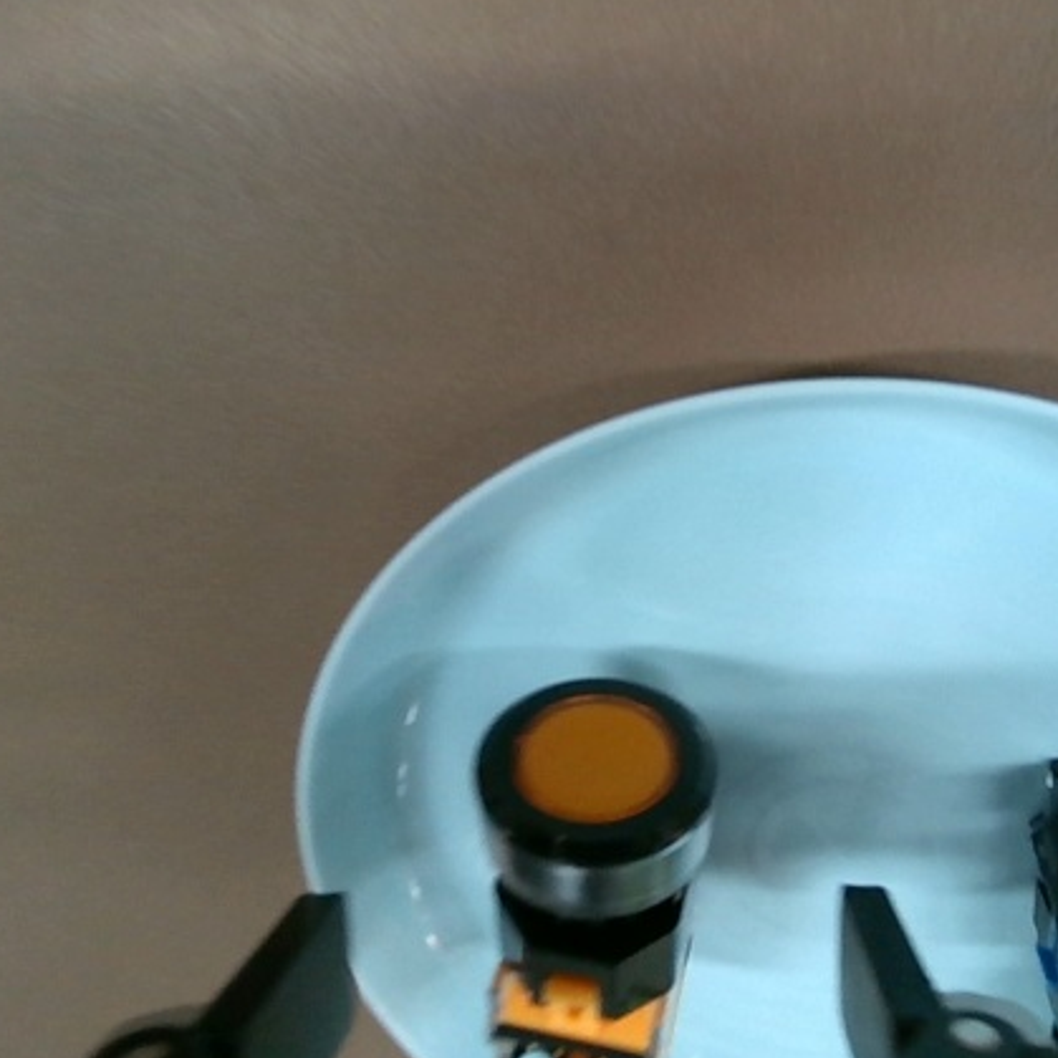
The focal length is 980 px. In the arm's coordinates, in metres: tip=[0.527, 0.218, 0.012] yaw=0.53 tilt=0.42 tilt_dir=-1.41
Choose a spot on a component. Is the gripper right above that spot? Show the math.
Component: pixel (594, 776)
Going straight down, the gripper lands at: (600, 923)
Gap right in the image ≈ 0.003 m
Gap up in the image ≈ 0.040 m
Image right, in the arm's axes = (cos(yaw), sin(yaw)) = (cos(0.53), sin(0.53)) = (0.863, 0.506)
Image up, in the arm's axes = (-sin(yaw), cos(yaw)) = (-0.506, 0.863)
Move = gap right × image right + gap up × image up = 0.003 × (0.863, 0.506) + 0.040 × (-0.506, 0.863) = (-0.018, 0.036) m
New position = tip + move = (0.527, 0.218) + (-0.018, 0.036) = (0.509, 0.254) m
Length of the move = √((-0.018)² + 0.036²) = 0.040 m
Lined up (within 0.02 m)? 0.040 ≥ 0.02, so no
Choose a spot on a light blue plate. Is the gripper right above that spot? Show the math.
Light blue plate: pixel (915, 592)
Going straight down, the gripper lands at: (600, 923)
Gap right in the image ≈ 0.048 m
Gap up in the image ≈ 0.056 m
Image right, in the arm's axes = (cos(yaw), sin(yaw)) = (cos(0.53), sin(0.53)) = (0.863, 0.506)
Image up, in the arm's axes = (-sin(yaw), cos(yaw)) = (-0.506, 0.863)
Move = gap right × image right + gap up × image up = 0.048 × (0.863, 0.506) + 0.056 × (-0.506, 0.863) = (0.013, 0.073) m
New position = tip + move = (0.527, 0.218) + (0.013, 0.073) = (0.540, 0.291) m
Length of the move = √(0.013² + 0.073²) = 0.074 m
Lined up (within 0.02 m)? 0.074 ≥ 0.02, so no
